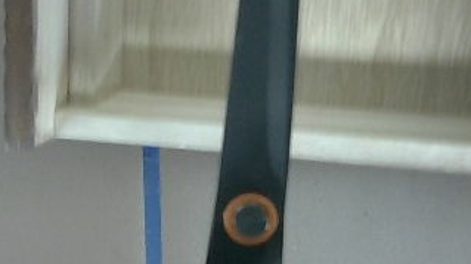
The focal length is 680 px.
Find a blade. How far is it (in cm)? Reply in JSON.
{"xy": [257, 137], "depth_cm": 13.7}
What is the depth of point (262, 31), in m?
0.14
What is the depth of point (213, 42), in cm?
30.9
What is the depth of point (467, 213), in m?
0.40
